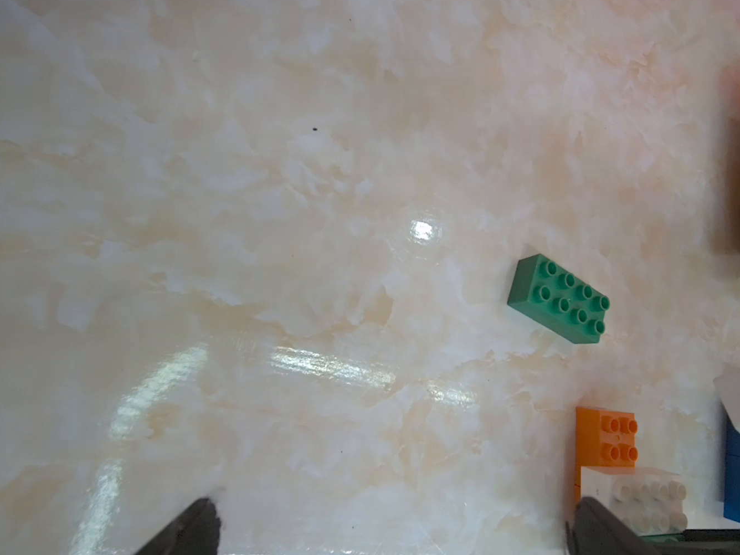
Is the separation between the green brick @ (550,296) and the tool tip below 9.2 cm? Answer: No.
Under 11 cm from my fingertips to the orange brick @ (606,430)? Answer: No.
